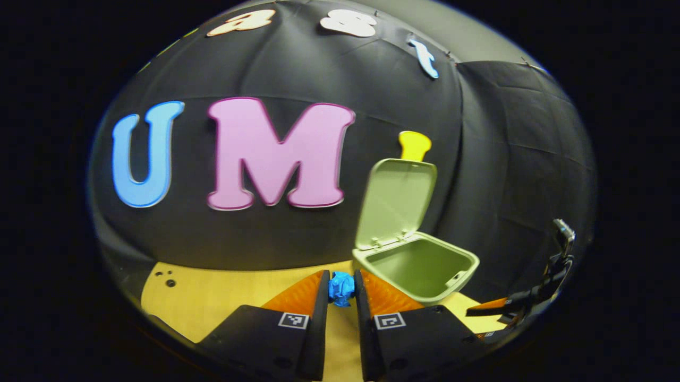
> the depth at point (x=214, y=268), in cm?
40.8cm
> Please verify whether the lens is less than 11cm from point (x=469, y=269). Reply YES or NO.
NO
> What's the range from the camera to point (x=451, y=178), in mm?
591mm
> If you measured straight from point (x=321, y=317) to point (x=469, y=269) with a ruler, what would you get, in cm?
29.5cm
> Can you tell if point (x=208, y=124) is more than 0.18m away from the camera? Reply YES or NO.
YES
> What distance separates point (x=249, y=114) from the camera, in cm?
30.8cm
